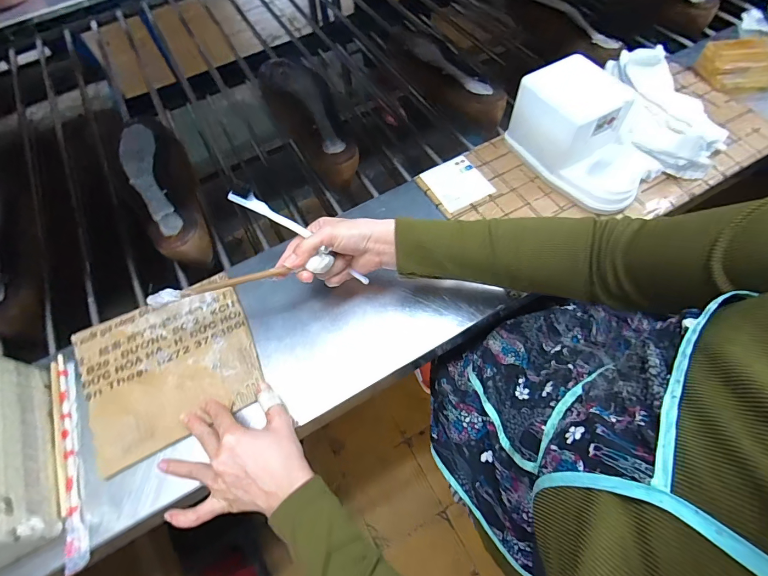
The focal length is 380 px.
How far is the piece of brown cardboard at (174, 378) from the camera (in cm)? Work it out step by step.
Opposite edges: (88, 413), (255, 347)
Physical size: about 21.2 cm
Size in pixels = sqrt((255 - 88)^2 + (413 - 347)^2) = 180 px
Depth = focal length * physical size / size in pixels = 380 * 21.2 / 180 = 44.8 cm
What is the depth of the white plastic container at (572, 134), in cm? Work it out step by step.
Opposite edges: (519, 82), (638, 192)
Physical size: about 21.3 cm
Size in pixels = sqrt((638 - 519)^2 + (192 - 82)^2) = 162 px
Depth = focal length * physical size / size in pixels = 380 * 21.3 / 162 = 50.0 cm
